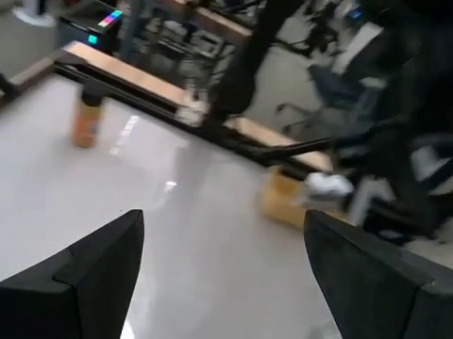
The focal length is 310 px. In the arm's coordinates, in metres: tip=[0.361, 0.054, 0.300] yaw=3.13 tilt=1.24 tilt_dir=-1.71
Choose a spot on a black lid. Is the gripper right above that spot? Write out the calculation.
Black lid: at (93, 90)
Spot straight below the gripper: below the image
Error right in the image ≈ -0.122 m
Error up in the image ≈ 0.382 m
Image right, in the arm's axes = (cos(yaw), sin(yaw)) = (cos(3.13), sin(3.13)) = (-1.000, 0.012)
Image up, in the arm's axes = (-sin(yaw), cos(yaw)) = (-0.012, -1.000)
Move = error right × image right + error up × image up = -0.122 × (-1.000, 0.012) + 0.382 × (-0.012, -1.000) = (0.117, -0.383) m
New position = tip + move = (0.361, 0.054) + (0.117, -0.383) = (0.478, -0.329) m
Length of the move = √(0.117² + (-0.383)²) = 0.400 m
Lined up (within 0.02 m)? 0.400 ≥ 0.02, so no
